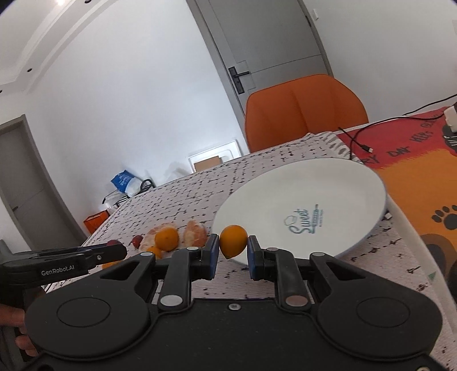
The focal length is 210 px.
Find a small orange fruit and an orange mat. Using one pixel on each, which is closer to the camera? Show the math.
Small orange fruit: pixel (233, 241), depth ≈ 13.0 cm
Orange mat: pixel (414, 182), depth ≈ 22.3 cm
Depths: 13.0 < 22.3
Answer: small orange fruit
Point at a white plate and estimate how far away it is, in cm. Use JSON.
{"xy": [342, 194], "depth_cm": 24.8}
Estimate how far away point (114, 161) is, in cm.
199.8
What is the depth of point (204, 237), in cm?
29.2
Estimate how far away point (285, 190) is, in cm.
30.6
